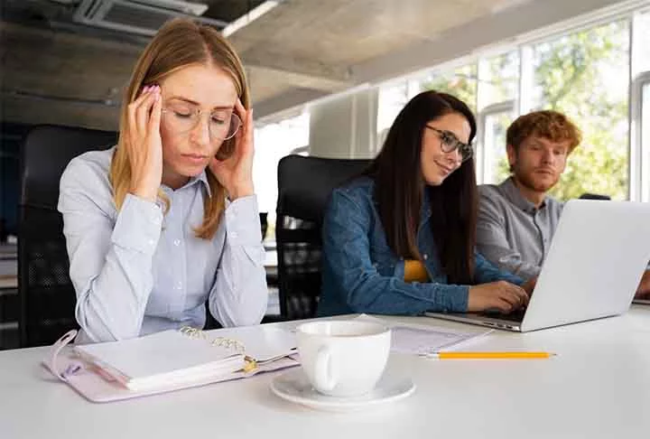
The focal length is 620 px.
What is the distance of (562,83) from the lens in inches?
217

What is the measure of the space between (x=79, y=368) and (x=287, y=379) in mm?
253

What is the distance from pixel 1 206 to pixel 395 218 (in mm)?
10821

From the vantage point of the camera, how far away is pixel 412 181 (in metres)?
1.67

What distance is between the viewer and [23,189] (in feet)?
4.41

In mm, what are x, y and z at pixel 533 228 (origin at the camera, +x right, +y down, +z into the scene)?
(741, 34, 2189)

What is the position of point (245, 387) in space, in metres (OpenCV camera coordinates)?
(-0.09, 0.19, 0.70)

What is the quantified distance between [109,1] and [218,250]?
382cm

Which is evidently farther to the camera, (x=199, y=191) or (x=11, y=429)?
(x=199, y=191)

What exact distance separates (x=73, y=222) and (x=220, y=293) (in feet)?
1.00

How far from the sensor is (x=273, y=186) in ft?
6.73

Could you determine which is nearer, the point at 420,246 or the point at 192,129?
the point at 192,129

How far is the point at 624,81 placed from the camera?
195 inches

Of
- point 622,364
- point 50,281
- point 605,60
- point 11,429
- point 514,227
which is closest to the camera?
point 11,429

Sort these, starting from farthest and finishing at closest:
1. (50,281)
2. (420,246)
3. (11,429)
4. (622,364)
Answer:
(420,246)
(50,281)
(622,364)
(11,429)

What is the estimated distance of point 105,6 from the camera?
4.59 metres

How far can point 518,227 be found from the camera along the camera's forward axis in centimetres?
216

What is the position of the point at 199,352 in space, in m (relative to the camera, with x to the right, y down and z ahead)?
(-0.15, 0.16, 0.76)

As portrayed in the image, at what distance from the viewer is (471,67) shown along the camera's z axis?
6.43 metres

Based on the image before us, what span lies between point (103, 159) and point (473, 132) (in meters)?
1.05

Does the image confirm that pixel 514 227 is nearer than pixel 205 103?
No

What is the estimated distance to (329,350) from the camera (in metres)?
0.59

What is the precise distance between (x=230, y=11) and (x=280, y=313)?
458 cm
